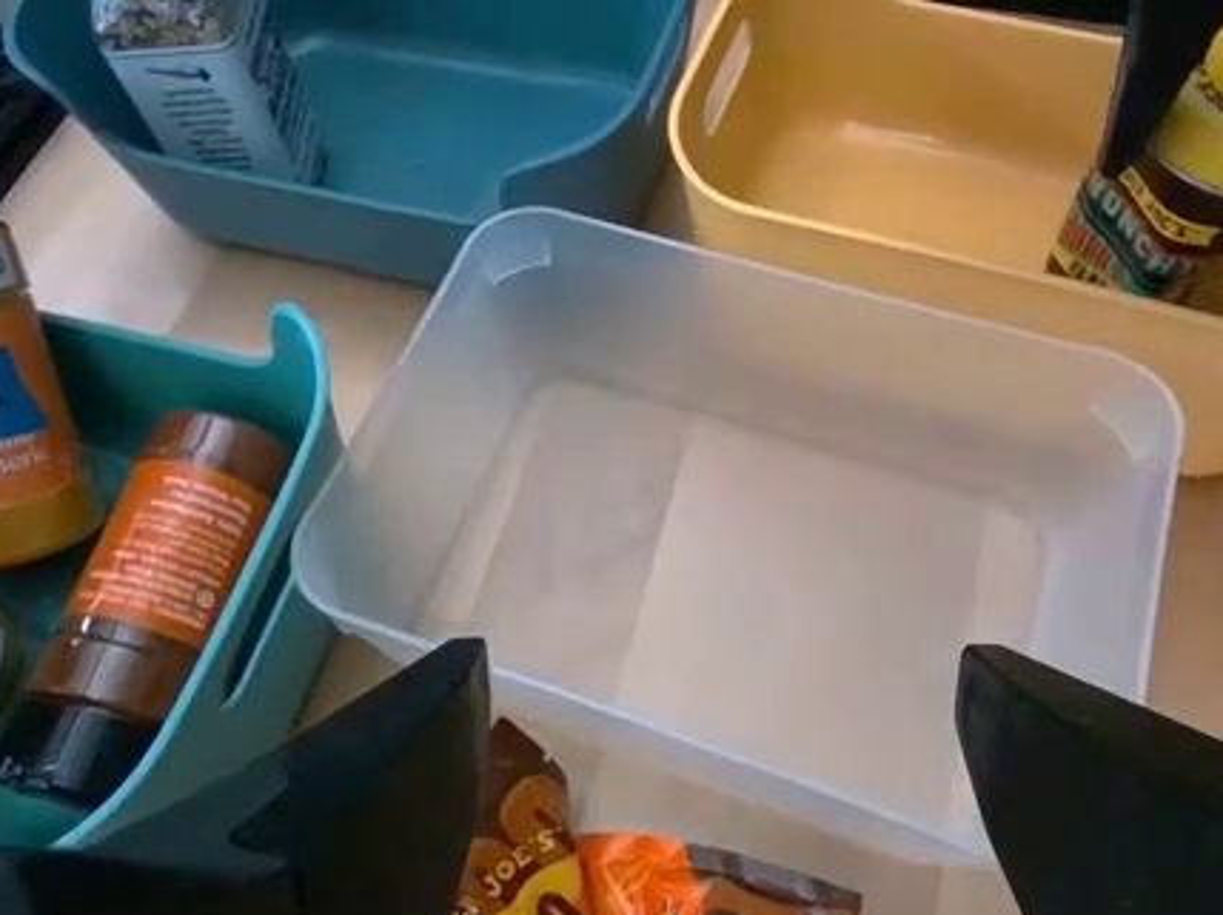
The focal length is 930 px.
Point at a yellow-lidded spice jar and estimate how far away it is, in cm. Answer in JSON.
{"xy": [1181, 226], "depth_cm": 21.7}
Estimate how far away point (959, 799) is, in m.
0.244
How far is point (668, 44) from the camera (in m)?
0.267
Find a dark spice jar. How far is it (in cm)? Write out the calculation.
Pixel: (161, 574)
Endpoints: (52, 797), (235, 420)
Size in the image = √((235 - 52)² + (797 - 420)²) = 419 px
Real size ≈ 10.5 cm
Depth = focal length × real size / size in the image = 930 × 10.5 / 419 = 23.3 cm
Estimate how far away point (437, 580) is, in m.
0.279
